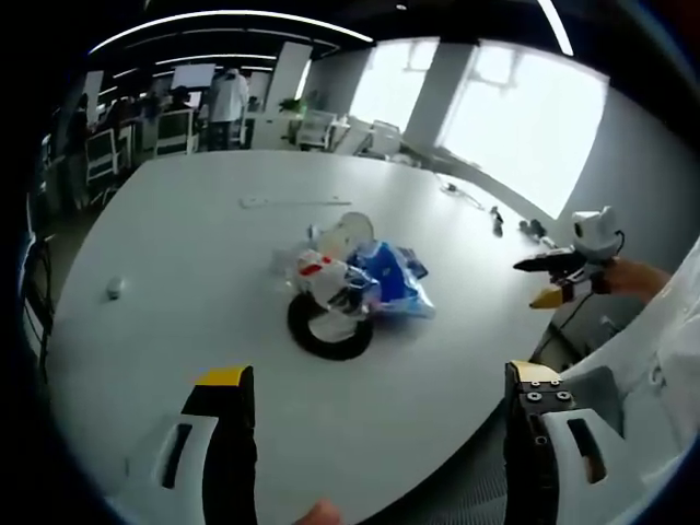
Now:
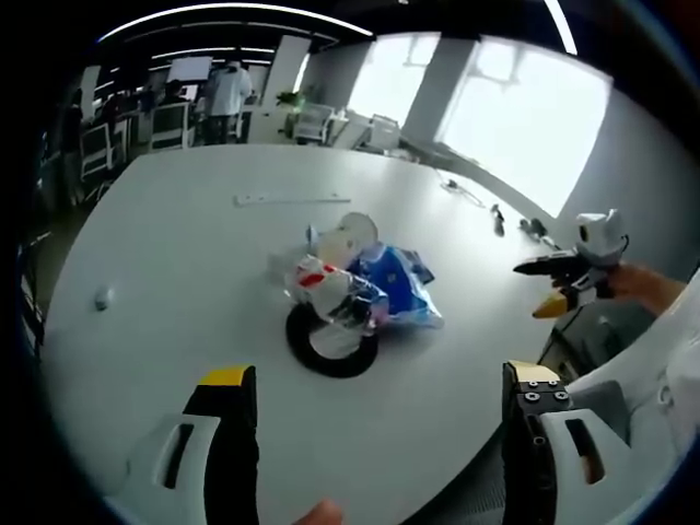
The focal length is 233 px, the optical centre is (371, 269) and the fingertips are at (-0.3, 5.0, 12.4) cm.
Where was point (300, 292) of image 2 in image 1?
[301, 282]
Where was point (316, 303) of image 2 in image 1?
[315, 292]
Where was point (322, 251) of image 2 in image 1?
[321, 246]
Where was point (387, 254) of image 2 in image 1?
[382, 249]
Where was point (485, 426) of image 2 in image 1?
[478, 412]
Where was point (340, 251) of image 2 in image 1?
[338, 246]
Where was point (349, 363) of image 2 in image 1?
[346, 346]
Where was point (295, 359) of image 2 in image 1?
[295, 343]
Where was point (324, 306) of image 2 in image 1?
[322, 295]
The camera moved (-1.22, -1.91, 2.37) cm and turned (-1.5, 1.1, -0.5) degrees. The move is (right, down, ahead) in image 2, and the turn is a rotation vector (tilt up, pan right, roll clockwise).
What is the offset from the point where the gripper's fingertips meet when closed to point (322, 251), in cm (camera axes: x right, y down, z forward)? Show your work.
Match in image 1: (321, 246)
Lens distortion: small
Without the rotation = (321, 246) rotated by (1.5, -1.1, 0.5) degrees = (316, 239)
Parallax in y = 239 - 251 = -12 px
Pixels from centre = 239 - 269 = -30 px
Depth = (focal length * move down - pixels from centre * move ahead) / parallax = (233 * (-1.91) - (-30) * 2.37) / (-12) = (-445.03 - (-71.1)) / (-12) = -373.93 / (-12) = 31.2 cm
Right of the camera: about -6.8 cm
Down from the camera: about -2.5 cm
Offset = (right, down, depth) - fingertips = (-6.8, -2.5, 31.2) - (-0.3, 5.0, 12.4) = (-6.5, -7.5, 18.8) cm
If I closed now, would that point be between the fingertips? no
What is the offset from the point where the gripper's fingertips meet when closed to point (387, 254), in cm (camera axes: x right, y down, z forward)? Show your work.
Match in image 1: (382, 249)
Lens distortion: small
Without the rotation = (382, 249) rotated by (1.5, -1.1, 0.5) degrees = (378, 243)
Parallax in y = 243 - 254 = -11 px
Pixels from centre = 243 - 269 = -26 px
Depth = (focal length * move down - pixels from centre * move ahead) / parallax = (233 * (-1.91) - (-26) * 2.37) / (-11) = (-445.03 - (-61.62)) / (-11) = -383.41 / (-11) = 34.9 cm
Right of the camera = (x - centre x) * depth / focal length = (387 - 371) * 34.9 / 233 = 2.4 cm
Down from the camera = (y - centre y) * depth / focal length = (254 - 269) * 34.9 / 233 = -2.2 cm
Offset = (right, down, depth) - fingertips = (2.4, -2.2, 34.9) - (-0.3, 5.0, 12.4) = (2.7, -7.2, 22.5) cm
If I closed now, would that point be between the fingertips? no
